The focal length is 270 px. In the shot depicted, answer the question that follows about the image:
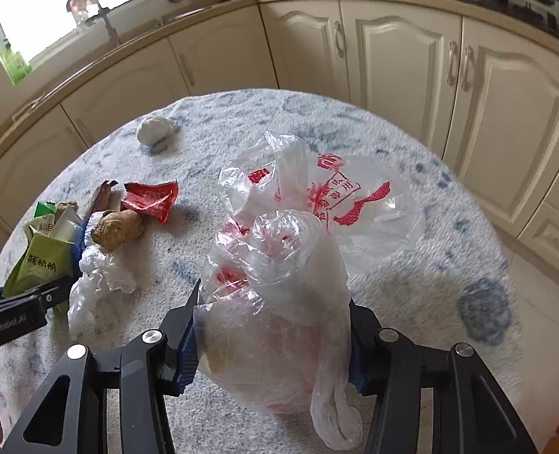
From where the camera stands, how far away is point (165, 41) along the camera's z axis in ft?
2.235

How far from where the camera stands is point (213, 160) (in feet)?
0.741

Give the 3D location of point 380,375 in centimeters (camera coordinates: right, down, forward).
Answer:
(2.9, 4.3, 6.5)

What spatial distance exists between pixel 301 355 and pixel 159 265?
12.6cm

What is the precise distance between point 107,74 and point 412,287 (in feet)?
3.036

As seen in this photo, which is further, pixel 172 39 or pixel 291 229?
pixel 172 39

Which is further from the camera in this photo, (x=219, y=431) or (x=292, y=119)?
(x=292, y=119)

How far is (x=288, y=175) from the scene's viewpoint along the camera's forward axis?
4.08 inches

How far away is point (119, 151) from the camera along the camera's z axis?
28.6cm

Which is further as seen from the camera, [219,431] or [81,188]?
[81,188]

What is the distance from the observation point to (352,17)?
2.076 feet

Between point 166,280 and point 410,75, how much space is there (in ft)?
2.800

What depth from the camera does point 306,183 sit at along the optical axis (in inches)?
4.15

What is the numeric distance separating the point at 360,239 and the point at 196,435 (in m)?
0.123

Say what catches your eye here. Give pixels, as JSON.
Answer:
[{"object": "clear plastic bag", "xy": [286, 277]}]

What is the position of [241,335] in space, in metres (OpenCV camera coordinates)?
(-0.012, 0.035, 0.081)

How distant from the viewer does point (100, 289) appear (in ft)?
0.471

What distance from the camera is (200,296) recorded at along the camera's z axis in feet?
0.310
